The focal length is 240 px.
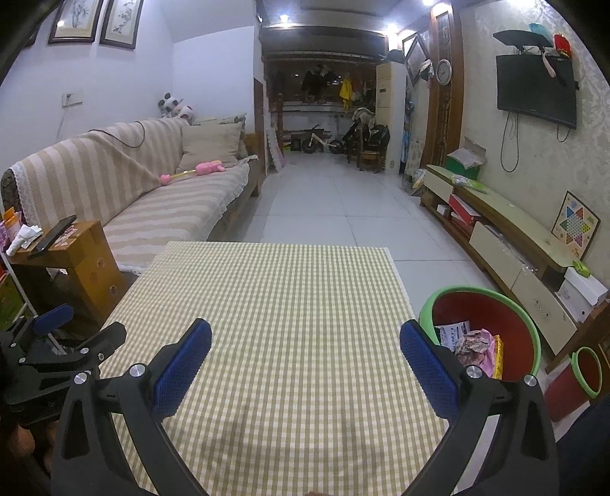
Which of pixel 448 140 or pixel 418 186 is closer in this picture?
pixel 448 140

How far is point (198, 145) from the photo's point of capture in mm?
1483

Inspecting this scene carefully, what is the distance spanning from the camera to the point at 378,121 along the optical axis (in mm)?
2950

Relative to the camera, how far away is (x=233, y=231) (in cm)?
153.7

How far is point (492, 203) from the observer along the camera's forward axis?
1.10m

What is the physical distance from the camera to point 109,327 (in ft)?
0.40

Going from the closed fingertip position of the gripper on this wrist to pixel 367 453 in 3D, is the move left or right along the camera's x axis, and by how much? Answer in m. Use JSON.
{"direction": "right", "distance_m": 0.066}

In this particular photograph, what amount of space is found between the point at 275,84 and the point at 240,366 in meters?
4.59

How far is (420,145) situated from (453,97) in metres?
0.95

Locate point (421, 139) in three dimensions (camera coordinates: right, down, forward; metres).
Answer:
(1.483, -1.497, 2.453)

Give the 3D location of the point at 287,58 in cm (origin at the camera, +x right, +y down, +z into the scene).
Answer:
(-30.5, -355.5, 305.8)

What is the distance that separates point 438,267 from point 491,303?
970mm

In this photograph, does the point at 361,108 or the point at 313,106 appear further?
the point at 313,106

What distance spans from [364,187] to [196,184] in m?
1.81

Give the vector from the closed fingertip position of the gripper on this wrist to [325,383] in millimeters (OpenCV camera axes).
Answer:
(25, 120, 132)

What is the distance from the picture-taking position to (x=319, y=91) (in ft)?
11.95

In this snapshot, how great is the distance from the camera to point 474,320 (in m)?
0.38

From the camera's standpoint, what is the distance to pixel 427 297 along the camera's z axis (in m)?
1.02

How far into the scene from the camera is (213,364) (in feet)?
0.90

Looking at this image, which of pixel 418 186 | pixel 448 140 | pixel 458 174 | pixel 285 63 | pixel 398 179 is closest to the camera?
pixel 458 174

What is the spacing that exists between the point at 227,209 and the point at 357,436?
1062 mm

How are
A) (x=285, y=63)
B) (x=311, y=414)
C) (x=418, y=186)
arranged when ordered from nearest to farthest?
(x=311, y=414), (x=418, y=186), (x=285, y=63)

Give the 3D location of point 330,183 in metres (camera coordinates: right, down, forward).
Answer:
(0.282, -0.815, 2.488)

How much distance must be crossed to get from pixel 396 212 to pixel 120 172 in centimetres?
198.5

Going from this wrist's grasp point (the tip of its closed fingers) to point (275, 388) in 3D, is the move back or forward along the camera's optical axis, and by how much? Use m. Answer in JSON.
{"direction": "forward", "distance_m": 0.125}

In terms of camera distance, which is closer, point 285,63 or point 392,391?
point 392,391

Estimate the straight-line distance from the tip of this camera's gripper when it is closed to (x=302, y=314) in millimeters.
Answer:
239
